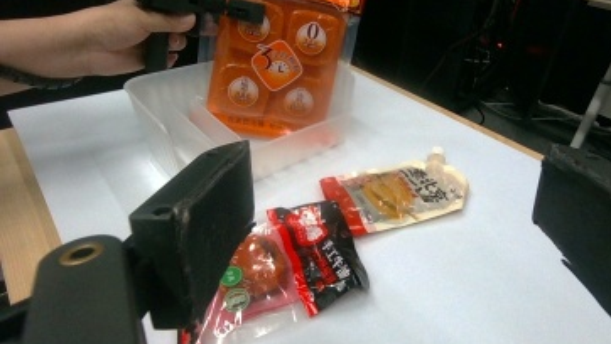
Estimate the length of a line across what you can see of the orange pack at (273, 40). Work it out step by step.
Real size ~ 16.8 cm
Edge pixels: (216, 39), (353, 42)
Size in the image = sqrt((353 - 216)**2 + (42 - 39)**2) = 137 px
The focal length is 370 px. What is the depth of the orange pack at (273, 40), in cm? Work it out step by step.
Depth = focal length * real size / size in the image = 370 * 16.8 / 137 = 45.4 cm
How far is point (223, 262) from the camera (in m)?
0.081
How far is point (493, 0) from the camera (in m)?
1.856
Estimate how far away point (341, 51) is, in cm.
47.7
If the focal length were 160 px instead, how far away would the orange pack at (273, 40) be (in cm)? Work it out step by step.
Depth = focal length * real size / size in the image = 160 * 16.8 / 137 = 19.6 cm
